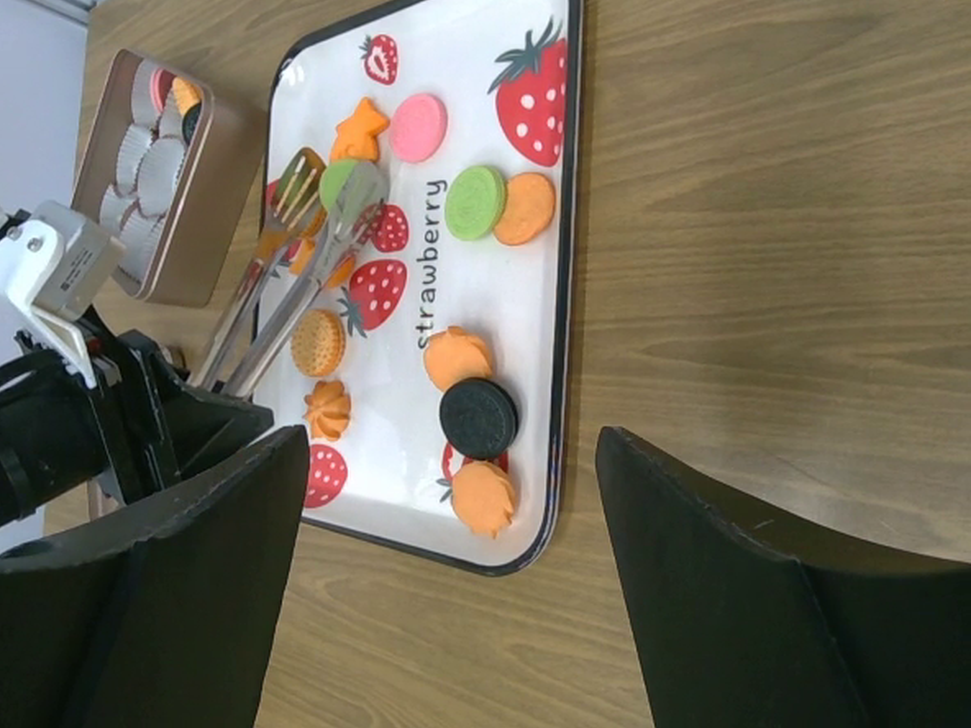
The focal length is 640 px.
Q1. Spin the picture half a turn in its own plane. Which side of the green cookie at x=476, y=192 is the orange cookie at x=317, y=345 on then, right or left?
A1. right

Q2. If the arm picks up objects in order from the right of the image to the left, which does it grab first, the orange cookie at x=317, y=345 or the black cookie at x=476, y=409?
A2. the black cookie

